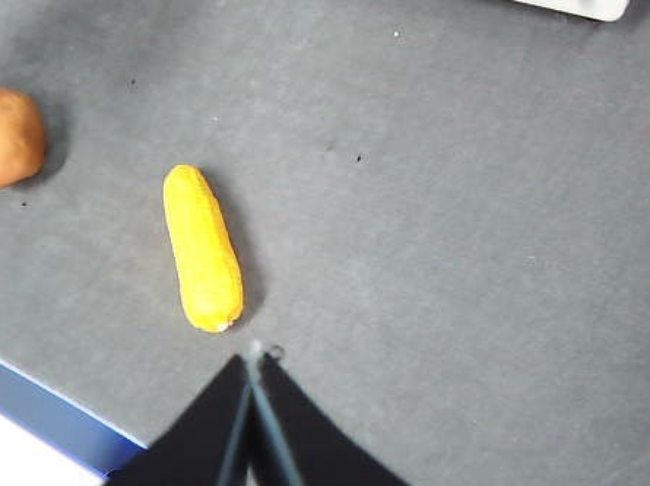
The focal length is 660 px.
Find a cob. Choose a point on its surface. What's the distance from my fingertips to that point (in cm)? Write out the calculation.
Where the fingertips would meet: pixel (253, 370), depth ≈ 13.4 cm
Cob: pixel (202, 245), depth ≈ 45.9 cm
Ahead = object depth − fingertip depth = 45.9 − 13.4 = 32.5 cm
Right of the fingertips ≈ -3.6 cm
Down from the fingertips ≈ -2.4 cm
Total distance = √(ahead² + right² + down²) = √(32.5² + (-3.6)² + (-2.4)²) = 32.8 cm
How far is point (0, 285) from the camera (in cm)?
53.1
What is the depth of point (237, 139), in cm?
53.4
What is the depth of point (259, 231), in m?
0.497
